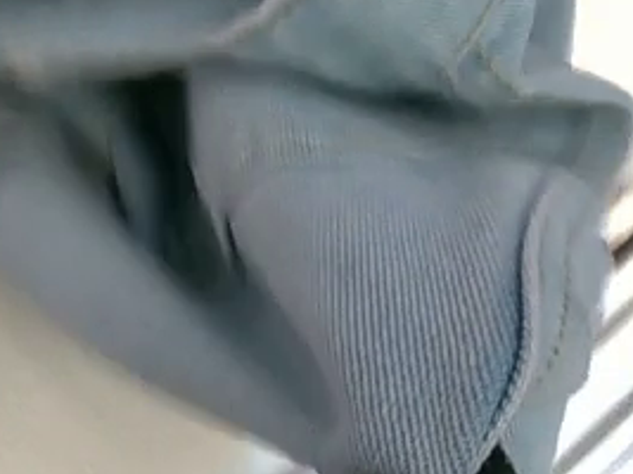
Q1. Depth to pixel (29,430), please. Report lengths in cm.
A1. About 34.7 centimeters.

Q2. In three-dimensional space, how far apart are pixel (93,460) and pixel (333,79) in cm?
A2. About 21.4 centimeters.

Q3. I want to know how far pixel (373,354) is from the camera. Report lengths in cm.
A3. About 11.3 centimeters.

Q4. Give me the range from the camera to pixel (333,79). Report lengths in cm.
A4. About 18.7 centimeters.

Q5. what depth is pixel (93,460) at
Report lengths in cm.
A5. About 34.7 centimeters.

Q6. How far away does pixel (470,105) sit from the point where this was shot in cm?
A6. About 18.9 centimeters.

